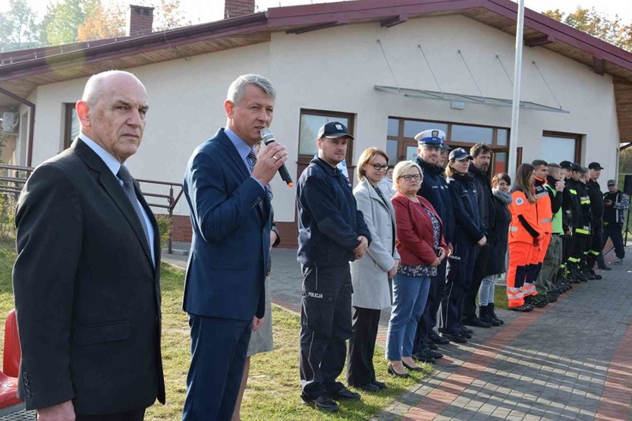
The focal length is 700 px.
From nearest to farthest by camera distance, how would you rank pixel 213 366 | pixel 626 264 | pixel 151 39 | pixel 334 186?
pixel 213 366
pixel 334 186
pixel 151 39
pixel 626 264

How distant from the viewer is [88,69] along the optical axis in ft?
52.5

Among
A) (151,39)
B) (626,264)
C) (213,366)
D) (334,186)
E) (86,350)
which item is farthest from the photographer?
(626,264)

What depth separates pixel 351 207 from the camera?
220 inches

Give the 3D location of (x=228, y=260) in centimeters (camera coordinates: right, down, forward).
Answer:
(-42, 24, 335)

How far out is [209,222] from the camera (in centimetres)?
324

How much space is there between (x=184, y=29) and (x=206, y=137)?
2688mm

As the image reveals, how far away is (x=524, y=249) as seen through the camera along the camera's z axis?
10.4 meters

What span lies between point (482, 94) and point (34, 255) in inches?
670

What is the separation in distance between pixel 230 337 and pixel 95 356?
1.00 meters

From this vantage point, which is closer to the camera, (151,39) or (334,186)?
(334,186)

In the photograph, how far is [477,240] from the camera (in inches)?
325

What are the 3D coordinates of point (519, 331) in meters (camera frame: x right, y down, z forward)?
(2.63, 1.57, 9.09)

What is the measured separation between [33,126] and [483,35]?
38.6 feet

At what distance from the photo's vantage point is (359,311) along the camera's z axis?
6020mm

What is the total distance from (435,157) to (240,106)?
14.3 ft

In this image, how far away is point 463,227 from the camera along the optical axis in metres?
8.22

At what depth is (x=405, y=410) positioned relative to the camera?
18.2 feet

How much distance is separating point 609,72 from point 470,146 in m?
4.75

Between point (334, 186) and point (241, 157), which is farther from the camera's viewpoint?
point (334, 186)

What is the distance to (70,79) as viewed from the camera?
666 inches

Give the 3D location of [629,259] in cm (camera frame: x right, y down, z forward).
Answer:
(888, 140, 1991)
